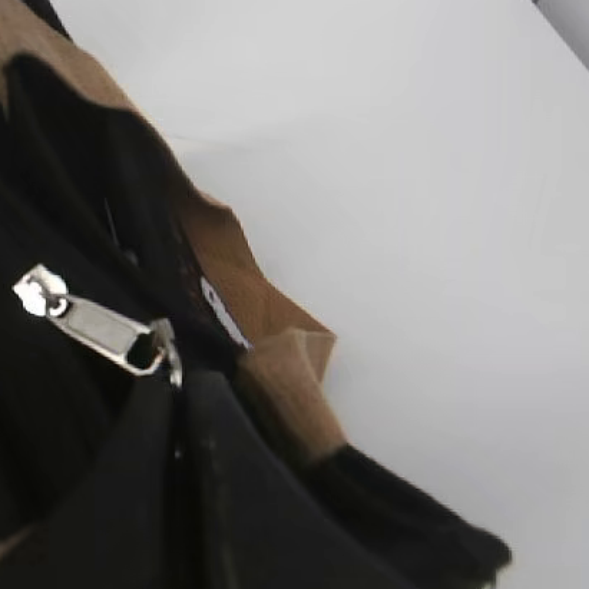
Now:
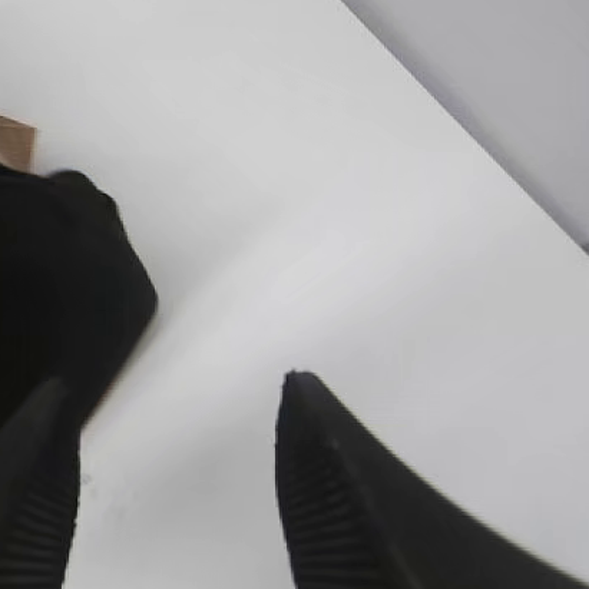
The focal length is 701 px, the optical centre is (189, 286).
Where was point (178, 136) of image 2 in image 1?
[416, 290]
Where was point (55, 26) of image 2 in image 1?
[283, 129]
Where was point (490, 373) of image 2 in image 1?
out of view
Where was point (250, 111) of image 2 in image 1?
[516, 273]
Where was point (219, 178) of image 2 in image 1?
[464, 355]
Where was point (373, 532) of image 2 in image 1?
on the gripper
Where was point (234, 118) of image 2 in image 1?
[493, 279]
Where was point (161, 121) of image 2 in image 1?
[396, 265]
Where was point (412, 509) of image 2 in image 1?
on the gripper
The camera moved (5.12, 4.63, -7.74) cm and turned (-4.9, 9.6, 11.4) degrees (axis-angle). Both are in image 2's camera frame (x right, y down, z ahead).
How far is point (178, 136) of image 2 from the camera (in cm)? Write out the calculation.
Match in image 1: (416, 290)
Lens distortion: small
Without the rotation = (416, 290) rotated by (4.9, -9.6, -11.4) degrees = (284, 199)
Shift in x = 284 - 178 = 106 px
Pixels from centre = 284 - 189 = 95 px
Depth = (focal length * move right - pixels from centre * move ahead) / shift = (701 * 5.12 - 95 * (-7.74)) / 106 = (3589.12 - (-735.3)) / 106 = 4324.42 / 106 = 40.8 cm
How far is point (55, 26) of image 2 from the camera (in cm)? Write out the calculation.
Match in image 1: (283, 129)
Lens distortion: small
Without the rotation = (283, 129) rotated by (4.9, -9.6, -11.4) degrees = (127, 62)
Shift in x = 127 - 55 = 72 px
Pixels from centre = 127 - 189 = -62 px
Depth = (focal length * move right - pixels from centre * move ahead) / shift = (701 * 5.12 - (-62) * (-7.74)) / 72 = (3589.12 - 479.88) / 72 = 3109.24 / 72 = 43.2 cm
